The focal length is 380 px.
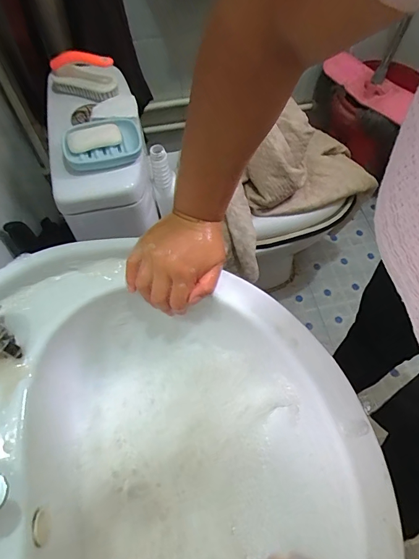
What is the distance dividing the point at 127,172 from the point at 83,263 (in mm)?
252

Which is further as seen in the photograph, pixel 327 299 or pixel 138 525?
pixel 327 299

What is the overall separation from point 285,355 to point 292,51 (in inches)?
11.07

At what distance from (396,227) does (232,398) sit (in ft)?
1.008

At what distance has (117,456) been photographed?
1.531 ft

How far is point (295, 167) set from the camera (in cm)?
84.0

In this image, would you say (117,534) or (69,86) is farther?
(69,86)

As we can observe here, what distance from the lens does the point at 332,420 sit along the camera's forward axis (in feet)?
1.249

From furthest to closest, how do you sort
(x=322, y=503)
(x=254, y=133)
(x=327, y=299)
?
(x=327, y=299)
(x=322, y=503)
(x=254, y=133)

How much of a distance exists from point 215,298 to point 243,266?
418 mm

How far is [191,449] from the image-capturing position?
467 mm

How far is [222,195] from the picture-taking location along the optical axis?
1.299 feet

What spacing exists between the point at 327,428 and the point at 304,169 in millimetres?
641

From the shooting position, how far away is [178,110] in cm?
134.4

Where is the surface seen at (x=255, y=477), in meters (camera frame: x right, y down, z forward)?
(0.053, 0.228, 0.441)

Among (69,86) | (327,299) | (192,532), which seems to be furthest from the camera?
(327,299)

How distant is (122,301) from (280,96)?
10.99 inches

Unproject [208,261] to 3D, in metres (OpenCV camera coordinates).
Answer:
(-0.001, -0.020, 0.422)

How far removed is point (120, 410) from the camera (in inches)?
19.20

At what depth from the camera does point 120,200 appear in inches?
25.32

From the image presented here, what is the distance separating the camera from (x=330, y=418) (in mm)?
382

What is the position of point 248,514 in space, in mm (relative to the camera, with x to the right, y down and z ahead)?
(44, 263, 428)
